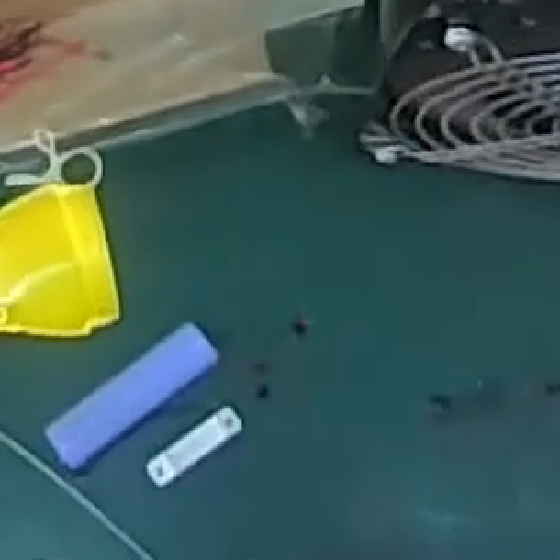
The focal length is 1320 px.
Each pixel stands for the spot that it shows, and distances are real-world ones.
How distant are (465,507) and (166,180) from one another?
0.165 metres

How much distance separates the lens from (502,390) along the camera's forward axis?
50.0cm

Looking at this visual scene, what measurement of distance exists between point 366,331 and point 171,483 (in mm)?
92

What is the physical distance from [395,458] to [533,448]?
51mm

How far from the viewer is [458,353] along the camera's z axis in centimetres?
50.2

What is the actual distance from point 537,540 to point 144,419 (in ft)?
0.495

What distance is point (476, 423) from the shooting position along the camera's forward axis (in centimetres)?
49.8

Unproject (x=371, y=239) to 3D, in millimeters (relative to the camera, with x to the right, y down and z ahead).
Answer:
(34, -15, 501)

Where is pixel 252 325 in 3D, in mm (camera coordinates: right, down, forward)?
(-10, 17, 493)

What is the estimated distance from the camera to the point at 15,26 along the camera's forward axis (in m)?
0.476

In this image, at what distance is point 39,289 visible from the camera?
0.475m

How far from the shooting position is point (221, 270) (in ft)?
1.624

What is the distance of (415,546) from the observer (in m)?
0.491

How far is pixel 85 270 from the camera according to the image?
48.2cm

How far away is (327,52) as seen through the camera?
508 mm

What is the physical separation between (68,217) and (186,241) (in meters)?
0.046

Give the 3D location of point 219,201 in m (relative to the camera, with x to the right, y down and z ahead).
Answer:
(-0.023, -0.030, 0.499)
